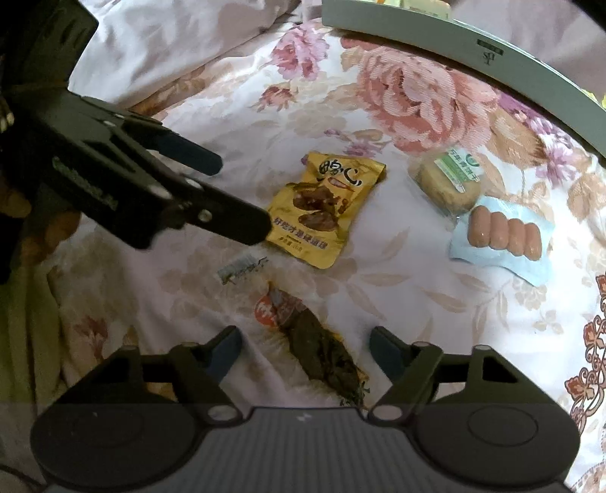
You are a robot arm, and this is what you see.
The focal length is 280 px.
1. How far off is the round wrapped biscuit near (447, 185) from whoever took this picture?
17.1 centimeters
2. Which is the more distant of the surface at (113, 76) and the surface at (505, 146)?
the surface at (113, 76)
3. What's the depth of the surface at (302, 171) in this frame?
21.4 centimeters
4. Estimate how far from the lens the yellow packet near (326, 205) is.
19.3 centimeters
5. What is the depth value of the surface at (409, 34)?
17.7 centimeters
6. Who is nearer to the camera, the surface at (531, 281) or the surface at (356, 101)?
the surface at (531, 281)
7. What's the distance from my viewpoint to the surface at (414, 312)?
15.8 centimeters
